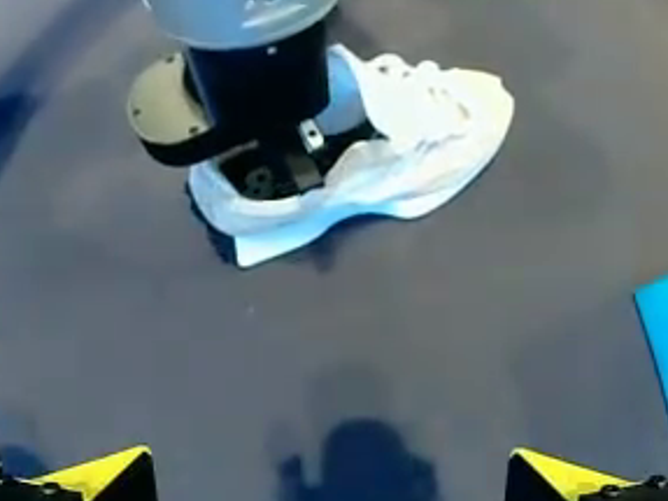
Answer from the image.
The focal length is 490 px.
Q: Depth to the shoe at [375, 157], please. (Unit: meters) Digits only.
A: 0.353
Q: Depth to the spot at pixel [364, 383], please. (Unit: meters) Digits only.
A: 0.393
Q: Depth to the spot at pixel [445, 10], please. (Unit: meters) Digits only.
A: 0.498
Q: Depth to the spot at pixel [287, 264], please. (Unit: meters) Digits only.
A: 0.423
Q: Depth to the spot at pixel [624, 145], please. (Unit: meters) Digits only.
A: 0.446
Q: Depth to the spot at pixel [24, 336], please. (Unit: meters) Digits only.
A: 0.413
